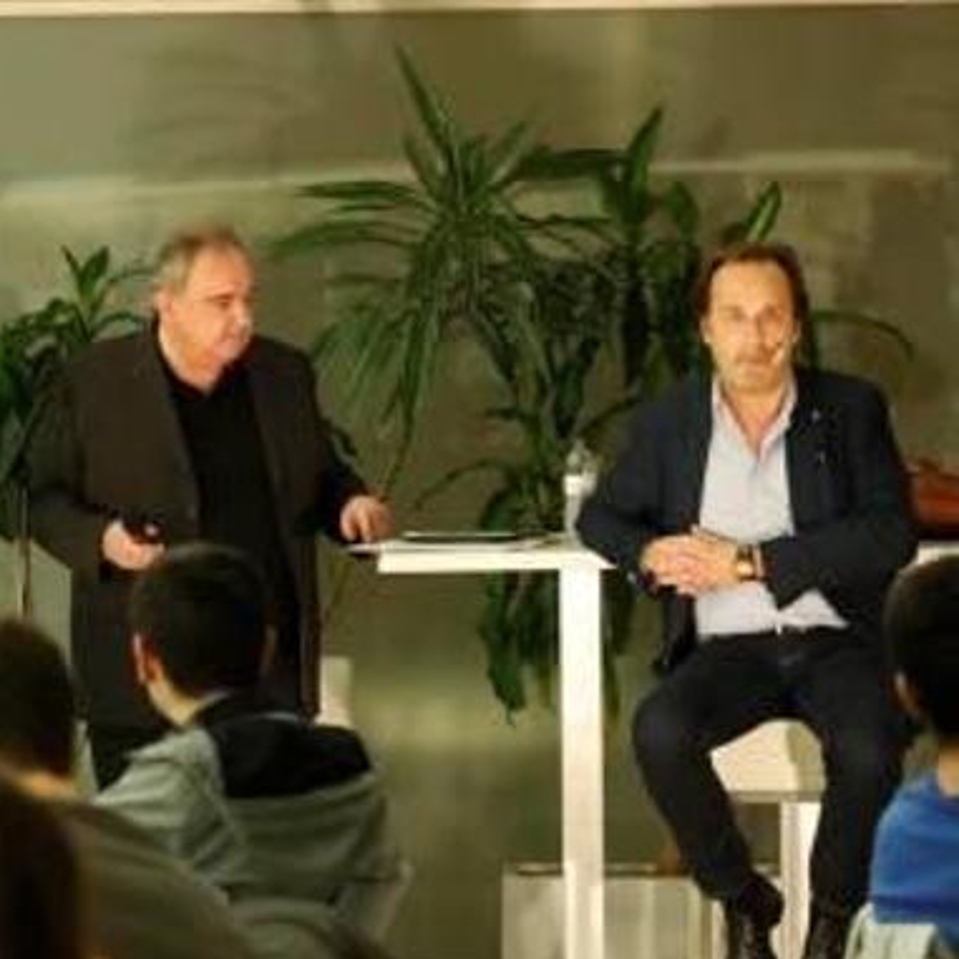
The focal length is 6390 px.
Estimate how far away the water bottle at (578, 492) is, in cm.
1320.2
